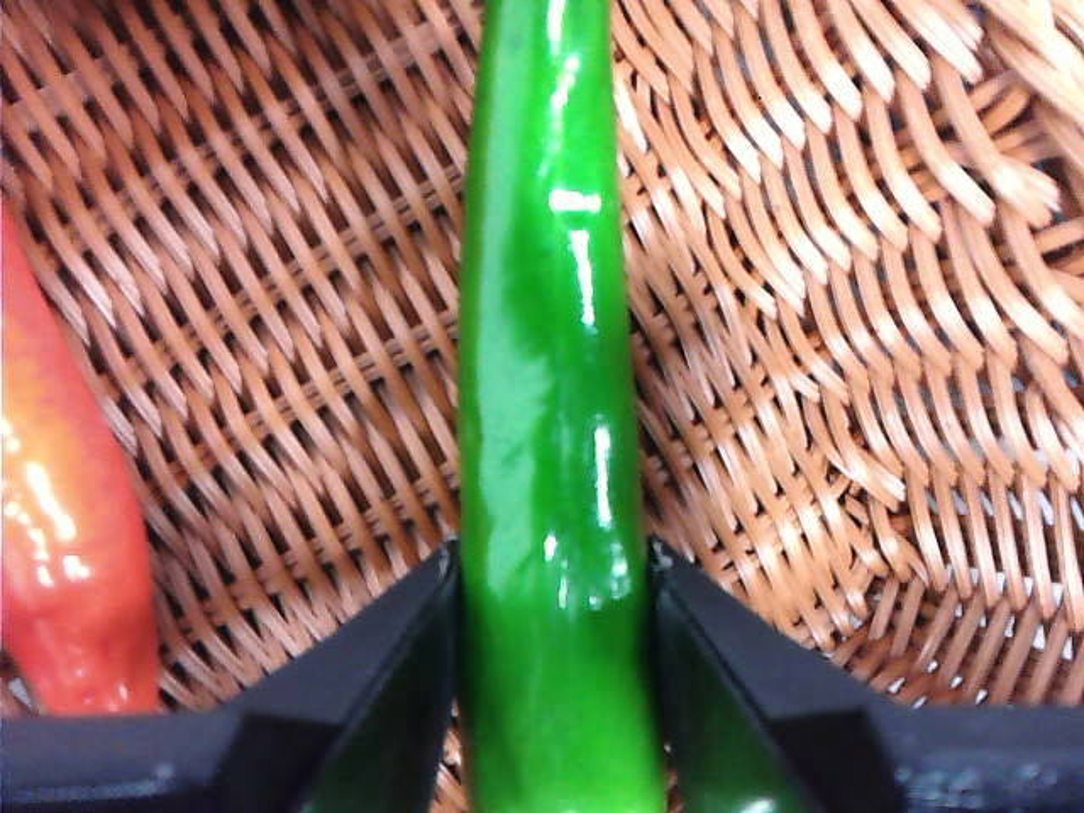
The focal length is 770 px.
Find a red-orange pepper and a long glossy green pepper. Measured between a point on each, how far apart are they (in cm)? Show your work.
Red-orange pepper: at (60, 542), depth ≈ 11.2 cm
Long glossy green pepper: at (546, 425), depth ≈ 10.4 cm
Offset across the image ≈ 7.2 cm
Depth offset = 11.2 - 10.4 = 0.8 cm
Distance = sqrt(offset across the image^2 + depth offset^2) = sqrt(7.2^2 + 0.8^2) = 7.2 cm
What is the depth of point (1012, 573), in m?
0.130
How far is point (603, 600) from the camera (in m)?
0.104
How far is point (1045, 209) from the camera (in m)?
0.100
